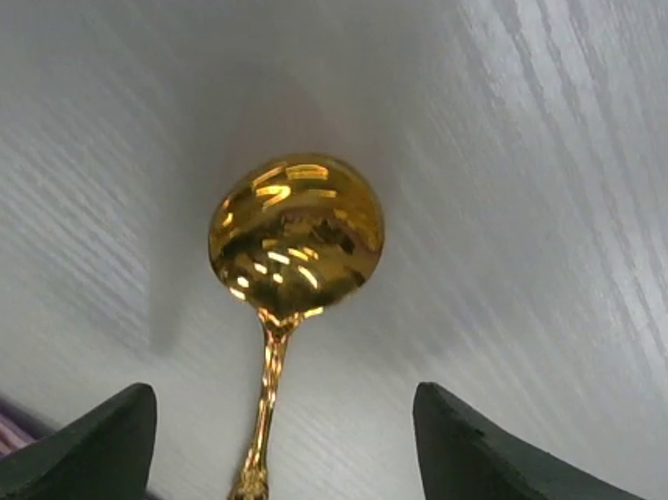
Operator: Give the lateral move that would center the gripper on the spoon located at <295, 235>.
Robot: right: 3 millimeters
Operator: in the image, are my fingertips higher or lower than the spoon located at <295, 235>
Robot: lower
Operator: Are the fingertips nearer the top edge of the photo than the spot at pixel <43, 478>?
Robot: yes
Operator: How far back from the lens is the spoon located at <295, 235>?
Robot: 117 millimeters
